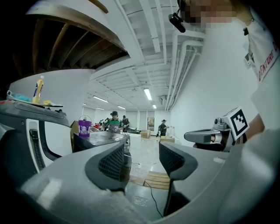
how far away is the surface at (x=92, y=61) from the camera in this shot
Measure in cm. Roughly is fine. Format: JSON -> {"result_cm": 120}
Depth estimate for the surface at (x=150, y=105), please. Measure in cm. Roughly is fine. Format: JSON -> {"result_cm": 487}
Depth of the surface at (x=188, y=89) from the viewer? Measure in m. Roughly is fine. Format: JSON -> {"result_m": 1.65}
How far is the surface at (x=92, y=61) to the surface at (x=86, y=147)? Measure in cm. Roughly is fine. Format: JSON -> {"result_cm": 186}
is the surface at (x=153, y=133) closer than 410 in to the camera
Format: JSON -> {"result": true}
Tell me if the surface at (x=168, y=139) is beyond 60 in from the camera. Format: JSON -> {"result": true}
